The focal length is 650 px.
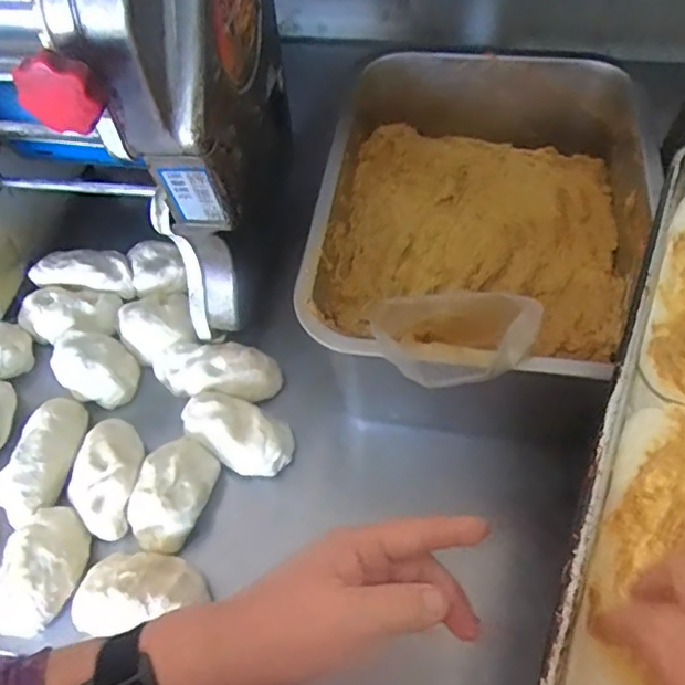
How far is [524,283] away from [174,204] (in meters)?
0.301

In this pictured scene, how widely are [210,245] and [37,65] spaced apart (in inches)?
7.84

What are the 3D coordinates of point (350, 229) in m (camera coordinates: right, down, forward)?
(0.008, -0.103, 0.592)

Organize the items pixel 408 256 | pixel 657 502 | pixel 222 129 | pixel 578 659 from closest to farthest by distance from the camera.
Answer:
pixel 578 659
pixel 657 502
pixel 222 129
pixel 408 256

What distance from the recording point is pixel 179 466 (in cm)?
51.7

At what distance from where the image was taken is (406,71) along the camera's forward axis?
61.9 centimetres

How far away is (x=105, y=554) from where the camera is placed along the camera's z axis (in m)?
0.516

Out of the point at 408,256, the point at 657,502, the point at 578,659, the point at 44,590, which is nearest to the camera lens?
the point at 578,659

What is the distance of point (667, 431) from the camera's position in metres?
0.341

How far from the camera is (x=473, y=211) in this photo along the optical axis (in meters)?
0.594

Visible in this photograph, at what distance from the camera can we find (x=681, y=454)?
0.333 meters

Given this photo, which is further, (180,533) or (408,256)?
(408,256)

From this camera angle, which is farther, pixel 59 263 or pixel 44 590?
pixel 59 263

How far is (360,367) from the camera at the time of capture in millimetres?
507

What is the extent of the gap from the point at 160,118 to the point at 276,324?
27.2 cm

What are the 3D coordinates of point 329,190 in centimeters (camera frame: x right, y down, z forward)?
(-1.0, -12.3, 52.6)

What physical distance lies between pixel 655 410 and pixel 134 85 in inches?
13.63

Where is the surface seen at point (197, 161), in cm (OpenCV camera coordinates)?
(-9.3, -11.5, 41.5)

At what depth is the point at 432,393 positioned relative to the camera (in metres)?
0.538

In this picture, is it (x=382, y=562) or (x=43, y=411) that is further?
(x=43, y=411)

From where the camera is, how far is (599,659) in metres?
0.285

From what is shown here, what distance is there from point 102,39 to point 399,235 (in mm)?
305

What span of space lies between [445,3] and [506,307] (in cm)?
64.7
